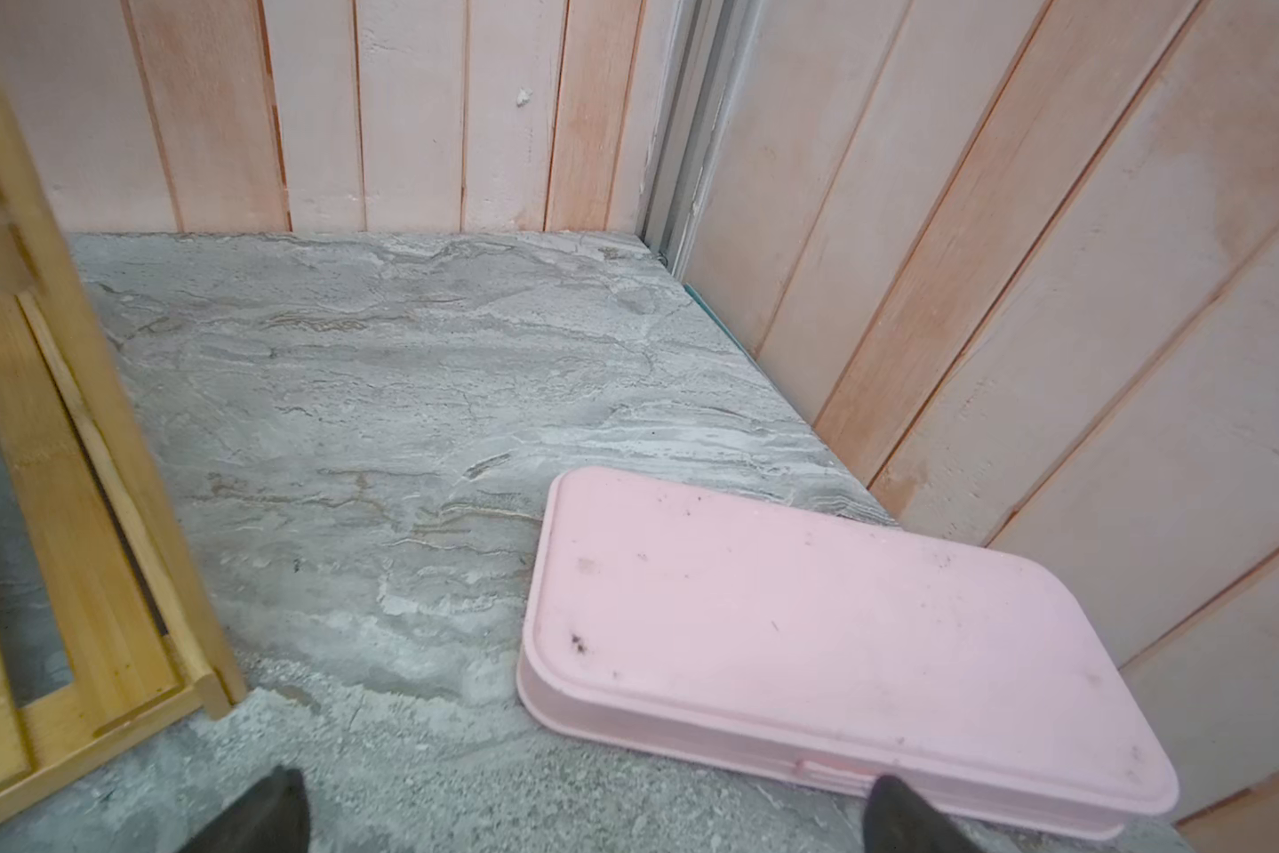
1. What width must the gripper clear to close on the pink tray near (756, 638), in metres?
0.094 metres.
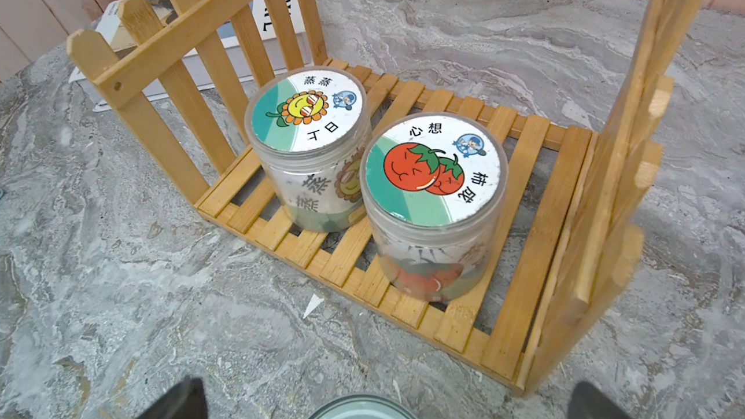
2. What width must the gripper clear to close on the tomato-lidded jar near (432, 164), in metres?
0.074 metres.
